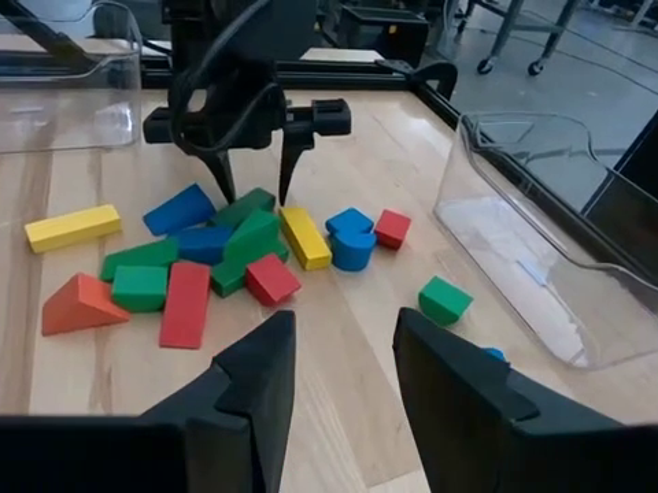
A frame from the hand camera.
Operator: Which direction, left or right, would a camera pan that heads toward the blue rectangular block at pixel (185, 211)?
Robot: Left
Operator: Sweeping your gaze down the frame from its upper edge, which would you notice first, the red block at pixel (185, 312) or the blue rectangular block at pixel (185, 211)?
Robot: The blue rectangular block
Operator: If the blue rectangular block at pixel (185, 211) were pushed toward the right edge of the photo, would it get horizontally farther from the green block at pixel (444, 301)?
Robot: No
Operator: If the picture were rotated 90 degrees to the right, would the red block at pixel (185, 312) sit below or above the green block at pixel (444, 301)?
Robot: Above
